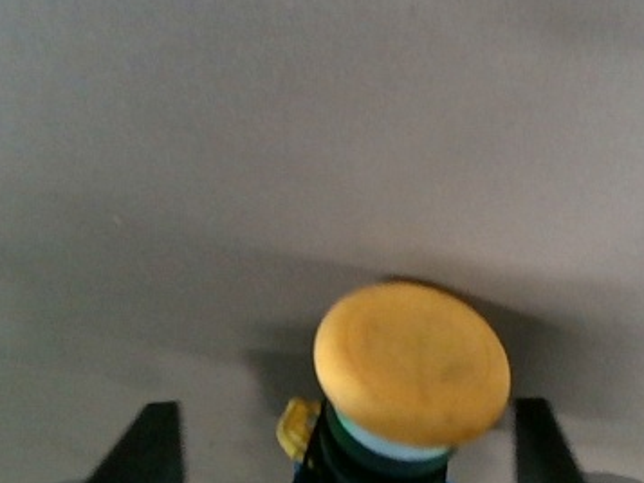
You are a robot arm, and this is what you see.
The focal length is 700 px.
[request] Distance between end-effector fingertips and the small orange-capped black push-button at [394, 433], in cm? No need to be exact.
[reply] 4 cm
